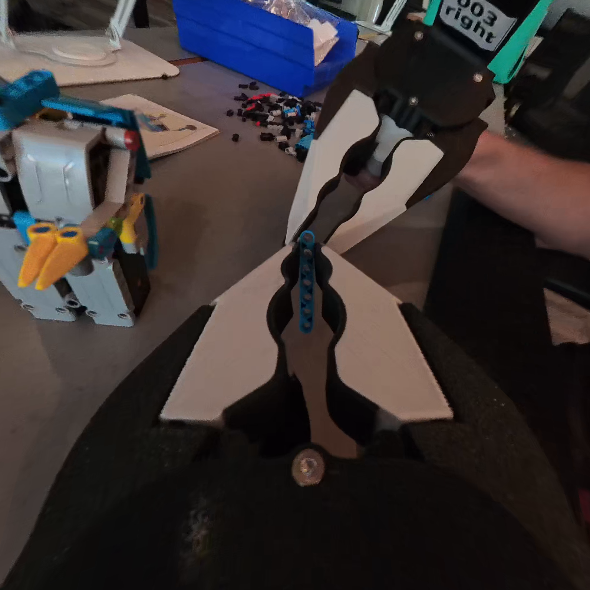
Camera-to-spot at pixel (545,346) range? 22.0cm
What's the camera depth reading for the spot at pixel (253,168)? 33.6cm
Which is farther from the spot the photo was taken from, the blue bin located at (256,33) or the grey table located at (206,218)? the blue bin
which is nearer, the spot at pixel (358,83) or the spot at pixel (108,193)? the spot at pixel (108,193)
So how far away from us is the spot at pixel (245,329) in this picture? 8.7cm
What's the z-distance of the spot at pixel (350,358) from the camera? 7.7cm
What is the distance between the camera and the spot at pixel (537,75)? 223.4cm
